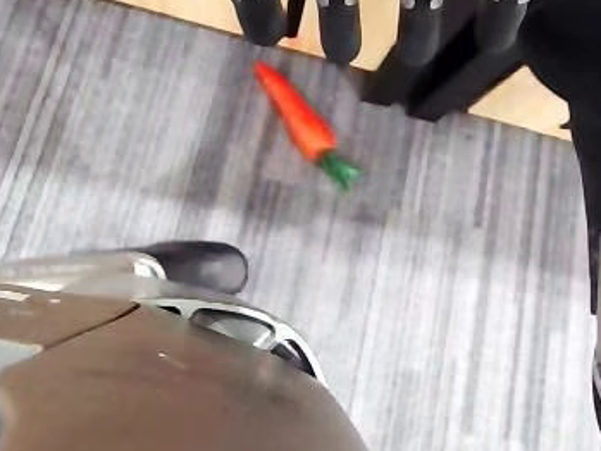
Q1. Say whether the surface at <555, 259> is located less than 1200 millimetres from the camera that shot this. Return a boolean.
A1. true

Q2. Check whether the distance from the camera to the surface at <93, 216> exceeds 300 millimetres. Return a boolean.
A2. true

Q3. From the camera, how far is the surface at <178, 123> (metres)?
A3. about 0.656 metres

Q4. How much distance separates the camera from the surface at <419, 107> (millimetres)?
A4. about 649 millimetres

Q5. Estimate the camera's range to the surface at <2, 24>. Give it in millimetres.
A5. about 651 millimetres

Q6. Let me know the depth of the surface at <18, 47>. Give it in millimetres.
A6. about 650 millimetres

